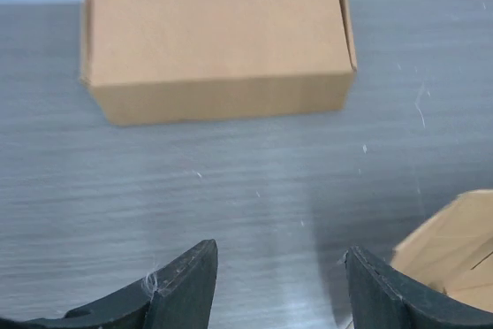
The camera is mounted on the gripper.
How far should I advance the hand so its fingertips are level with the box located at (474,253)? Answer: 6.7 centimetres
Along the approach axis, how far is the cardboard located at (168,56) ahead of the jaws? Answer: 23.7 centimetres
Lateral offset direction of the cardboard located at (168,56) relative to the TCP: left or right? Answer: Left
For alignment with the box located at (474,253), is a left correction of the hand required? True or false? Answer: False
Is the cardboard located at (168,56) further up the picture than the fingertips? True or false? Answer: True
